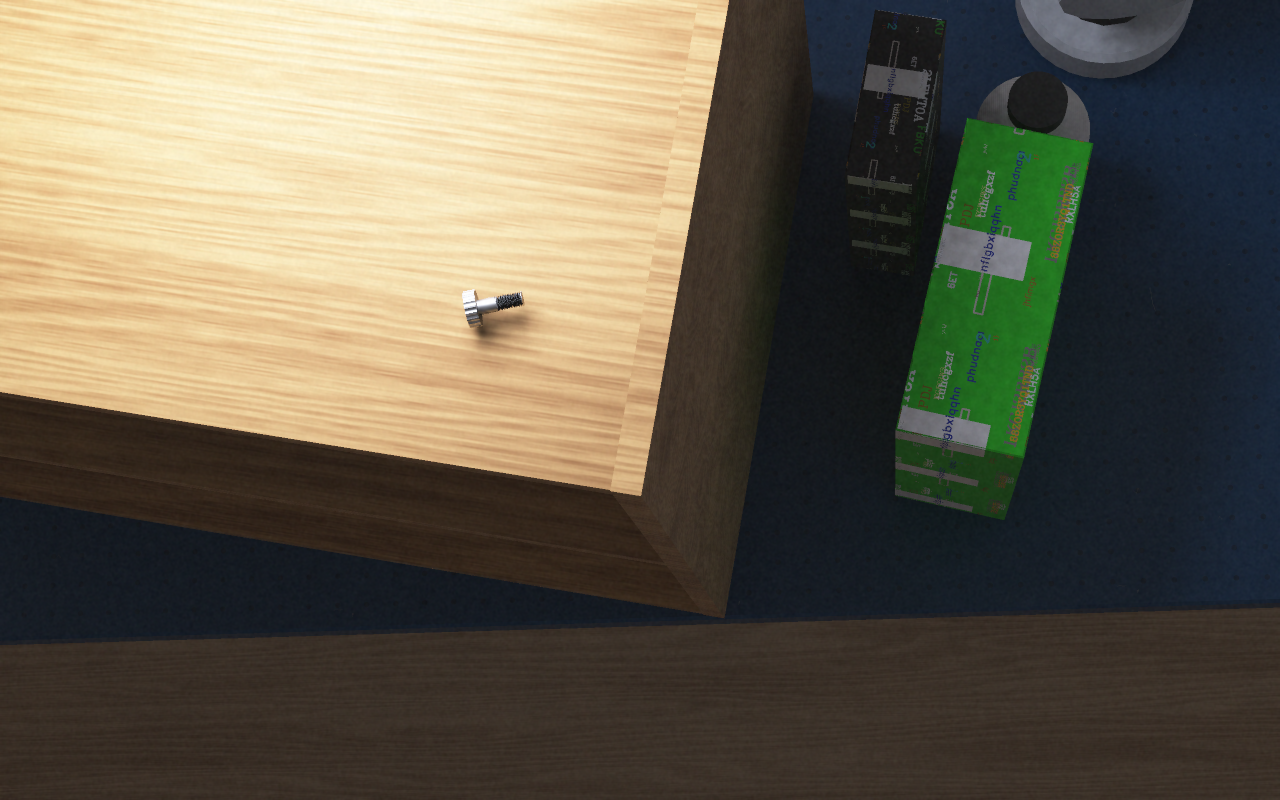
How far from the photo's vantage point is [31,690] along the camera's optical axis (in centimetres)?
212.5

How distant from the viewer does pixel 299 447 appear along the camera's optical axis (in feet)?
3.812

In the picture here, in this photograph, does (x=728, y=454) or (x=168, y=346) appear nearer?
(x=168, y=346)

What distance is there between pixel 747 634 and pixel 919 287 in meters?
0.736

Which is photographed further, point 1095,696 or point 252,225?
point 1095,696

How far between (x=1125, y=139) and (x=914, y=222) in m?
0.188

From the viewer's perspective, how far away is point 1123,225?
1381mm

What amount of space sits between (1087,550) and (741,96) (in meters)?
0.427

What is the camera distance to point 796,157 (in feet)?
4.475

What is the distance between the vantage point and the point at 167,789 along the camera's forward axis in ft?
6.876

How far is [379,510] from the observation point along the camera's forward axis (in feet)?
3.779

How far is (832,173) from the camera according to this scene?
4.607 ft

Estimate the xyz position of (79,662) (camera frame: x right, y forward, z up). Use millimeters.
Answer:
(-492, 2125, -231)

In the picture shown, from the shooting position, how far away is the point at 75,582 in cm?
140.4

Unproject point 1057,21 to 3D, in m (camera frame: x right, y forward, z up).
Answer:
(0.237, 1.371, 0.215)

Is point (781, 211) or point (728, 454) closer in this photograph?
point (728, 454)

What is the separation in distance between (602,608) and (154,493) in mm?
268

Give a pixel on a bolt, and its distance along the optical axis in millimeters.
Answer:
[487, 305], 923 millimeters
